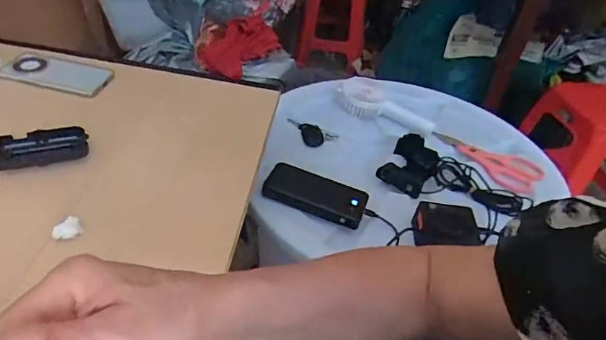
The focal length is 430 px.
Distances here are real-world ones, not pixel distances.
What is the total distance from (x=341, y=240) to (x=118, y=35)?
1.050 m

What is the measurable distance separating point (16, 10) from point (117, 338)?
1253 millimetres

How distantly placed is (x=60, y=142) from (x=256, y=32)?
0.822 metres

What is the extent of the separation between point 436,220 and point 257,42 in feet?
2.728

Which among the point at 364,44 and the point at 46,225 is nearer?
the point at 46,225

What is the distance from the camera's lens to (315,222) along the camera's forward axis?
644 millimetres

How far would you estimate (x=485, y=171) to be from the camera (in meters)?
0.802

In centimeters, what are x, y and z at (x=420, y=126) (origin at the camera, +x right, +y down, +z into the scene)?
(23.9, -9.0, 90.3)

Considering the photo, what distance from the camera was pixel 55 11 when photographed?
1.153 meters

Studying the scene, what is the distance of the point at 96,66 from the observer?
705 millimetres

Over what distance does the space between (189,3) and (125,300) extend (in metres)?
1.095

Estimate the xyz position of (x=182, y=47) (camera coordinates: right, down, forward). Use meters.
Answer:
(-0.347, -0.353, 1.220)

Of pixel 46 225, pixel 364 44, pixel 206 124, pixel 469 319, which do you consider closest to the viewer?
pixel 469 319

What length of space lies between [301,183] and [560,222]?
40.5 centimetres

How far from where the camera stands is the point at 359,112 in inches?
34.81

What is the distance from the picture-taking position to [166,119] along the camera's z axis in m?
0.797

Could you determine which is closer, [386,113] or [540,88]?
[386,113]

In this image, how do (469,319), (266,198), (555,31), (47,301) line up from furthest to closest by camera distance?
(555,31), (266,198), (469,319), (47,301)

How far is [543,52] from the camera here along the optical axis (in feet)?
6.483

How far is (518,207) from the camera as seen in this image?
0.735 m

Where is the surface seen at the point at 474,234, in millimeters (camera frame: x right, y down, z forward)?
(249, 94, 650)

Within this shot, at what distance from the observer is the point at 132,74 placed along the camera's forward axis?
0.713 meters

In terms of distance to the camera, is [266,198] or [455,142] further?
[455,142]
